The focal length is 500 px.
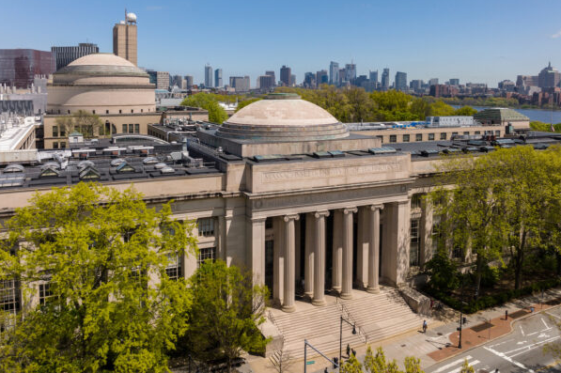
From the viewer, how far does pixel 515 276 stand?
62.8 meters

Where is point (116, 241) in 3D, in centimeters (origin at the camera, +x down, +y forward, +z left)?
(367, 3329, 1083)

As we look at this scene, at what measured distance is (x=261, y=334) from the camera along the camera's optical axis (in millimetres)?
45078

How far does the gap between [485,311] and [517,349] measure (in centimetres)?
866

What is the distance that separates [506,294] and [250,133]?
117 feet

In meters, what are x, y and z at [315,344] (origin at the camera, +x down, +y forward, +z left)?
(15.20, 48.01, -3.36)

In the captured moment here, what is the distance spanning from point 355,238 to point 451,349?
16968 mm

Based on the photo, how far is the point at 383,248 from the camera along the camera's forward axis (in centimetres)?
5926

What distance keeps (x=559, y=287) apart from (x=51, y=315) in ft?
193

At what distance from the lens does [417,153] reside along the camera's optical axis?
65.7 meters

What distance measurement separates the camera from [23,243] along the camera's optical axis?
42173 mm

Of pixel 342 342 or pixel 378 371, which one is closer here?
pixel 378 371

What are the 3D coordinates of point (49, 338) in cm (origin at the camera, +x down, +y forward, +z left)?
(962, 3194, 1461)

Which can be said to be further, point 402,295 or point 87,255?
point 402,295

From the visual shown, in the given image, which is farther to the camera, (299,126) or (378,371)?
(299,126)

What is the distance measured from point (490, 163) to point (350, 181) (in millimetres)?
17164

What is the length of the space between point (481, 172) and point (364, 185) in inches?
568

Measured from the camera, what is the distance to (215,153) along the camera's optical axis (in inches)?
2261

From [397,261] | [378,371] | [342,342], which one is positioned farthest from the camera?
[397,261]

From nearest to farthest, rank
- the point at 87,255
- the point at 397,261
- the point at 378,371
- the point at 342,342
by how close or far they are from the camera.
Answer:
the point at 378,371 < the point at 87,255 < the point at 342,342 < the point at 397,261

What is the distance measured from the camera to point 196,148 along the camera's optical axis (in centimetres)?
6241

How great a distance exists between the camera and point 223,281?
42.9 meters

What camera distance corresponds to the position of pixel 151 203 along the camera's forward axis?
153ft
